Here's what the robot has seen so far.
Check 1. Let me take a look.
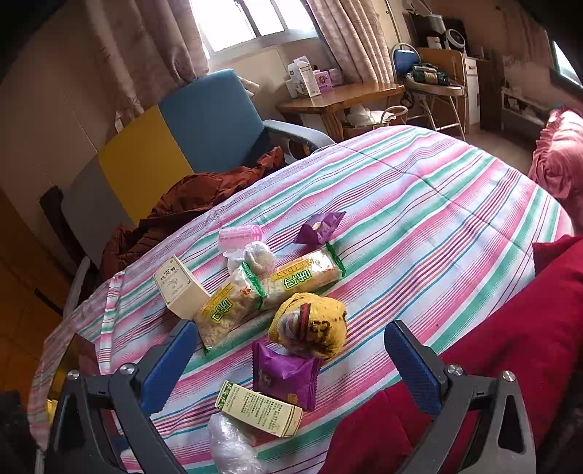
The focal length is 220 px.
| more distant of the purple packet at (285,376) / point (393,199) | point (393,199) |
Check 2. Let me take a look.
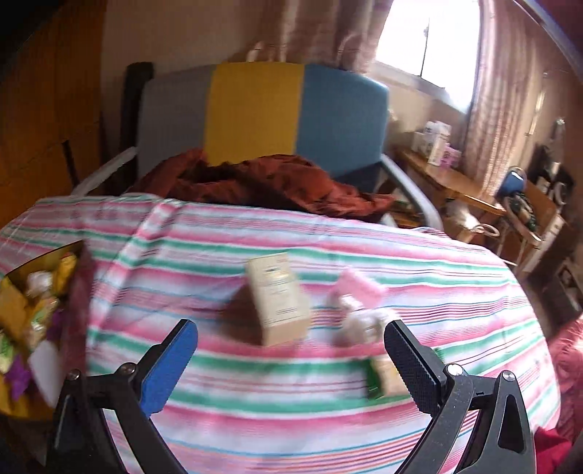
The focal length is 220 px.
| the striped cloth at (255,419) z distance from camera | 17.4 cm |
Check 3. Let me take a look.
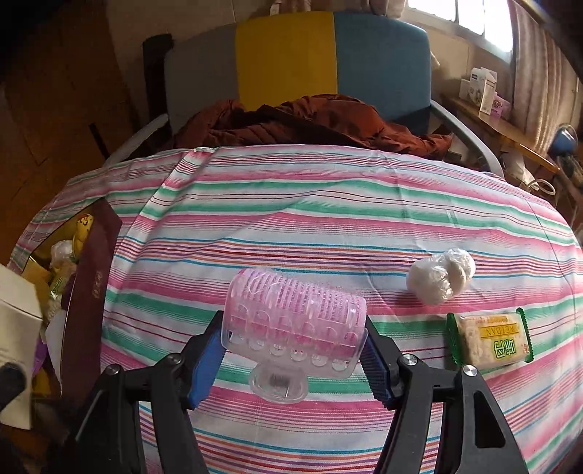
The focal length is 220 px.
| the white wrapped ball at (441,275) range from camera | 15.5 cm |
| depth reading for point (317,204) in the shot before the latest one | 52.8 cm |
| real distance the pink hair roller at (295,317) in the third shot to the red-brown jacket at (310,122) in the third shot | 41.9 cm |
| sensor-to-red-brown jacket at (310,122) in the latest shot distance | 39.2 cm |
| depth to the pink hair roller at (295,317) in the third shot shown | 9.6 cm |
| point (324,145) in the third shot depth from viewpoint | 34.4 cm |
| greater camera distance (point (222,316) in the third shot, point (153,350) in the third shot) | point (153,350) in the third shot |
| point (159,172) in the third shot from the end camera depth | 82.4 cm |
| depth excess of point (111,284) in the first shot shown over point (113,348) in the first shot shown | 14.0 cm |
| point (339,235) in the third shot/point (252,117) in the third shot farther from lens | point (252,117) in the third shot |
